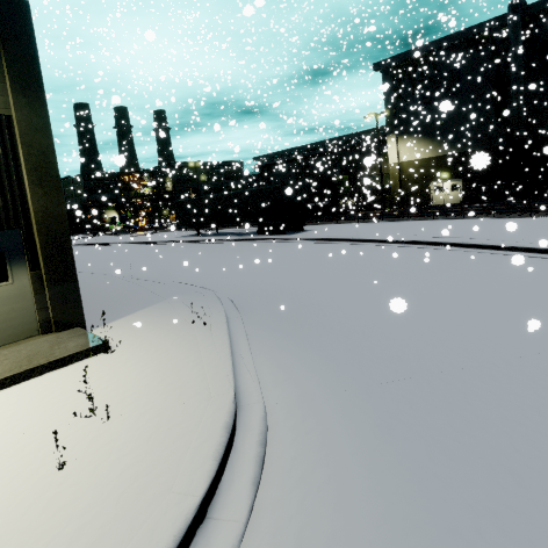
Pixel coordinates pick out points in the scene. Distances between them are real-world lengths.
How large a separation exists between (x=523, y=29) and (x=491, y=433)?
38.8 meters

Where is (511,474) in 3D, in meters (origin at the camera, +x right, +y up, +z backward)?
(2.30, -1.93, -3.94)

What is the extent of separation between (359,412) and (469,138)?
3768 cm

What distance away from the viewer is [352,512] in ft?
12.1

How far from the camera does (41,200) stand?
26.5 feet

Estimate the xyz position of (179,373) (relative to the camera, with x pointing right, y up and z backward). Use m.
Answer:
(-1.58, -1.62, -6.27)

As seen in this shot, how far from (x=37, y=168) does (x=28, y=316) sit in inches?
133

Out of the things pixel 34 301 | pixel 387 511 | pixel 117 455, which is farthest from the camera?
pixel 34 301

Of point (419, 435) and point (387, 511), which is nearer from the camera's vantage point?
point (387, 511)

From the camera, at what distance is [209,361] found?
6535 mm

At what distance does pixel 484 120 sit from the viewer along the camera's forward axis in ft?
111

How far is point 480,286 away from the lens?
10156 millimetres

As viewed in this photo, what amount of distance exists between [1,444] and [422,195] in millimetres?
40914

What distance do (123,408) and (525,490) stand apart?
4.75 meters

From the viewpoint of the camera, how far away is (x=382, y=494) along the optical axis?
385 cm

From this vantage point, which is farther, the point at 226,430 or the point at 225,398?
the point at 225,398

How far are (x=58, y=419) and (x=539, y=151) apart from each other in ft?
128

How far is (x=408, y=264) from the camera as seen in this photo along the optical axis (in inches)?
542

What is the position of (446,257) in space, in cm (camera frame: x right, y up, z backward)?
(641, 68, -1420)

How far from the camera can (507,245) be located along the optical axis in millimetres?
13659

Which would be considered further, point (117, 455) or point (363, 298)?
point (363, 298)

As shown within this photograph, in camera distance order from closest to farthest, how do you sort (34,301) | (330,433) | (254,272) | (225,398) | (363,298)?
(330,433)
(225,398)
(34,301)
(363,298)
(254,272)

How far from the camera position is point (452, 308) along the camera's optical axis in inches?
343
